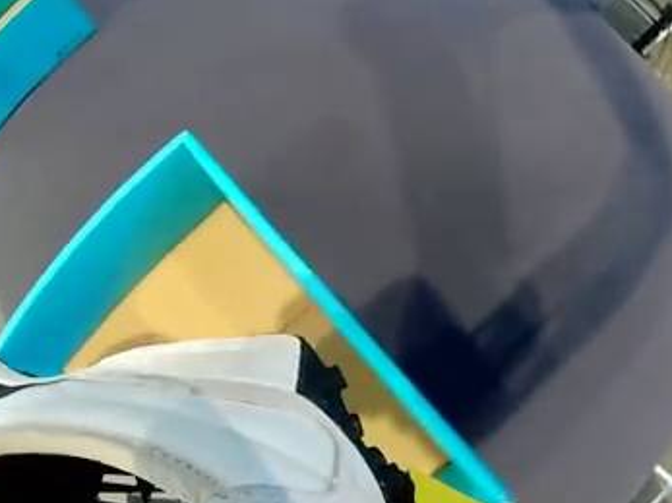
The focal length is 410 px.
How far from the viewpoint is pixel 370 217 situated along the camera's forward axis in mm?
423

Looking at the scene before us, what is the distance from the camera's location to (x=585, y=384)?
381mm

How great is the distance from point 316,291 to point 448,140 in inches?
10.72

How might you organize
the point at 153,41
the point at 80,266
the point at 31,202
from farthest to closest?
the point at 153,41, the point at 31,202, the point at 80,266

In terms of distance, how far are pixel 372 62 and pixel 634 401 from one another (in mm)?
525

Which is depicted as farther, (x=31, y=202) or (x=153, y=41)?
(x=153, y=41)

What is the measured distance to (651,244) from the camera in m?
0.42

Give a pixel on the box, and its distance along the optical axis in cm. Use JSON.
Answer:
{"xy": [128, 248], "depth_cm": 34.5}

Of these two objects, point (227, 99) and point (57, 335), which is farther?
point (227, 99)

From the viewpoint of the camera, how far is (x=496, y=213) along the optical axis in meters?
0.42

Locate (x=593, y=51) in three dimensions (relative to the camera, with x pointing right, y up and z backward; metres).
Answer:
(0.375, 0.327, -0.483)

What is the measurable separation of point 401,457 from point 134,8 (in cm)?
72.4

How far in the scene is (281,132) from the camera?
447 millimetres

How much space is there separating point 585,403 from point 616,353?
7.3 cm

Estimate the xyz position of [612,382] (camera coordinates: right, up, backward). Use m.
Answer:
(0.323, -0.143, -0.381)

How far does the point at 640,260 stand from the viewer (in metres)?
0.41

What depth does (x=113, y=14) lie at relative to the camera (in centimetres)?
50.8

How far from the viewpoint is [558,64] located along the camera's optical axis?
0.47 meters
